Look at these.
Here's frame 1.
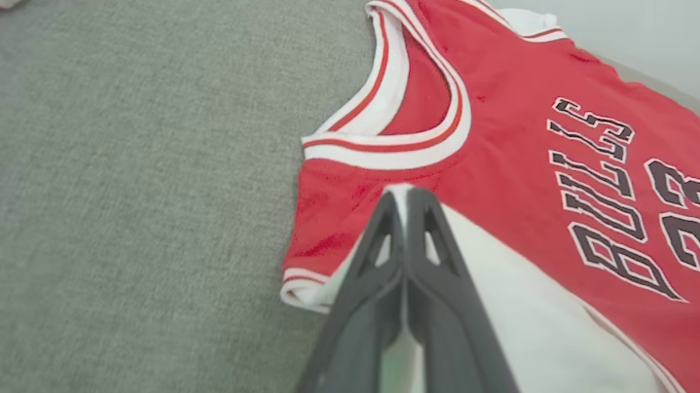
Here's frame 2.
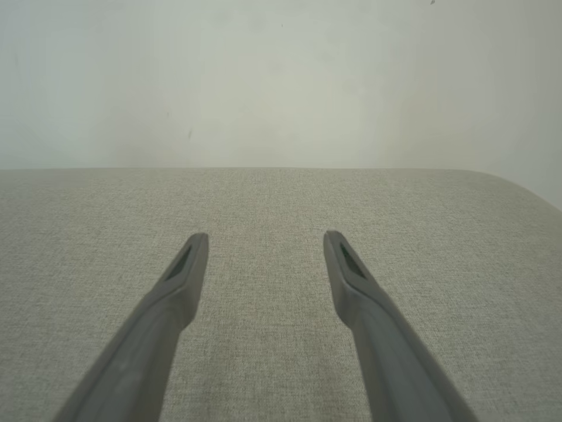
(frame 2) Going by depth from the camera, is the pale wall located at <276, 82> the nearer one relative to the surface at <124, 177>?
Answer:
no
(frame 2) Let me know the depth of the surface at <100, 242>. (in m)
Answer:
0.221m
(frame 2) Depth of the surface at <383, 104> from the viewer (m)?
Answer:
0.487m
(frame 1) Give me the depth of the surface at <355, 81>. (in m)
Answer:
0.261m
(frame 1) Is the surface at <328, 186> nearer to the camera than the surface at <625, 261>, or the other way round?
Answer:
the surface at <328, 186>
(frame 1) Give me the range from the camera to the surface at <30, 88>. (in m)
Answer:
0.195m
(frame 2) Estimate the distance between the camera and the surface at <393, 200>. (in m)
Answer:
0.301m
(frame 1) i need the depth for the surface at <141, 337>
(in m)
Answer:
0.156m
